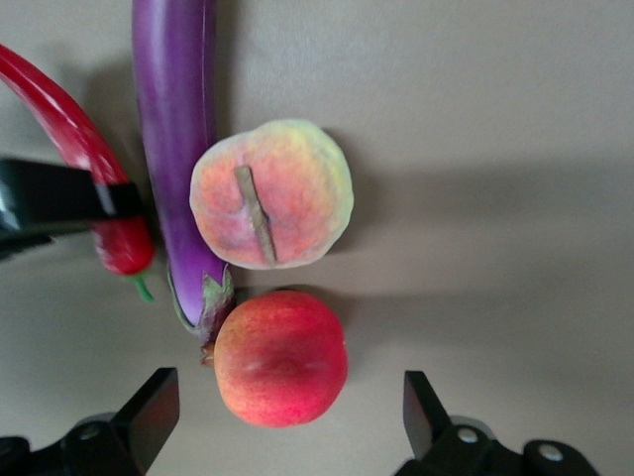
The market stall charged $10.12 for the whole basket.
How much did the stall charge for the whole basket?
The stall charged $10.12.
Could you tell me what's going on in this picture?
A red chili pepper, a purple eggplant, a flattened peach-like fruit and a round red fruit lie on a plain grey surface, with black gripper parts reaching in from the edges.
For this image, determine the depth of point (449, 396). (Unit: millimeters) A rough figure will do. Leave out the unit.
259
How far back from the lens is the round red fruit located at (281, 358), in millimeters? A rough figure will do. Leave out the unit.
196
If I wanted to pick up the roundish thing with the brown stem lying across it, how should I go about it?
Hold it gently around its sides, without squeezing hard or pulling on the stem.
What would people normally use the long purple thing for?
It's normally cooked and eaten as a vegetable, if it's real rather than a model.
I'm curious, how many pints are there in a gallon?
There are 8 pints in a gallon.
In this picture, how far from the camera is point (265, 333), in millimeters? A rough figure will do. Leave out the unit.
202
